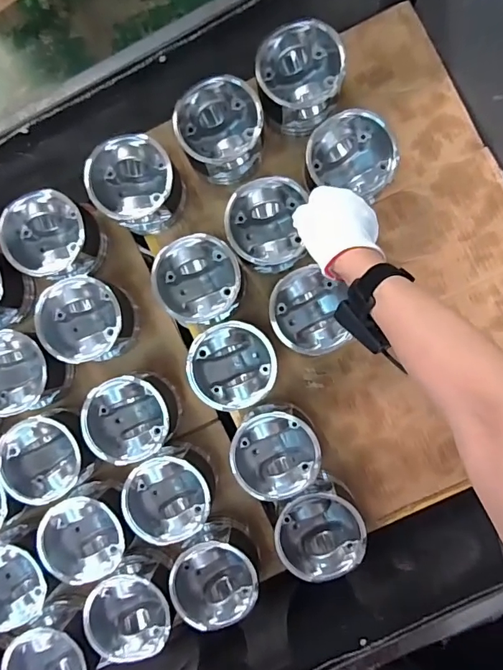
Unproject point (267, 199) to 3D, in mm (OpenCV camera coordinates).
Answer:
(21, -176, 587)

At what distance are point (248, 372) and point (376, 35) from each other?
1.698 ft

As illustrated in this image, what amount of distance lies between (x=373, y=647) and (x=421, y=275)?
0.474 m

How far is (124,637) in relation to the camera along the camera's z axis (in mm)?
593

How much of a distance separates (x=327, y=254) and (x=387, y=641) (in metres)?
0.447

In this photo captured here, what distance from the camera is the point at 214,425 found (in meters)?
0.675

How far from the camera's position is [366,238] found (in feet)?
1.632

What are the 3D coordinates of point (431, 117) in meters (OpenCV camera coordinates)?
(0.257, -0.311, 0.645)

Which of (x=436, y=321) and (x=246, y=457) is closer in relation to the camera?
(x=436, y=321)

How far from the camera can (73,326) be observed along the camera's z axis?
63.6 centimetres

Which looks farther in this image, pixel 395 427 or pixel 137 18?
pixel 137 18

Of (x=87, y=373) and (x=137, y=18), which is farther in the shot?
(x=137, y=18)

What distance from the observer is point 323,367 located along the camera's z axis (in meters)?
0.658

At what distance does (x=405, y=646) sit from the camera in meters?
0.513

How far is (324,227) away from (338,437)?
0.309 meters

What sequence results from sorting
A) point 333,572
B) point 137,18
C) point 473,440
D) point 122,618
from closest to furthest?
point 473,440 → point 333,572 → point 122,618 → point 137,18

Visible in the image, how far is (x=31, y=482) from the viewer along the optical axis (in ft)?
2.053

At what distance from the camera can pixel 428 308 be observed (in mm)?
399

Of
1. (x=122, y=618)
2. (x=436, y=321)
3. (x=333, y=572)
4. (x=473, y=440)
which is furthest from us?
(x=122, y=618)

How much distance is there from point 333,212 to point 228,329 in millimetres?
191

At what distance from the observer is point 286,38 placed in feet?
1.895

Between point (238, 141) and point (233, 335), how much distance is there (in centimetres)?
25.1

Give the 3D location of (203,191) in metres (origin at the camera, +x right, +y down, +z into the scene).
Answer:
(-0.072, -0.214, 0.670)
